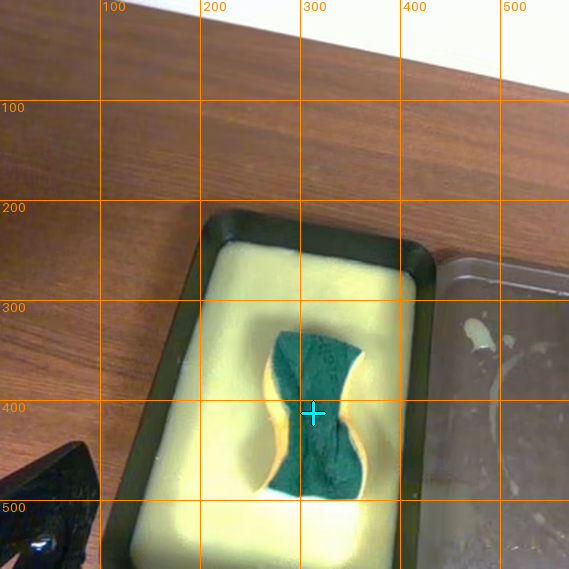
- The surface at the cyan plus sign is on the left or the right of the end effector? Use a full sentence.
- The side of the gripper that the surface at the cyan plus sign is on is the left.
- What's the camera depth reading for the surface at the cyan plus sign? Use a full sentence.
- The surface at the cyan plus sign sits 36.0 centimeters from the camera.
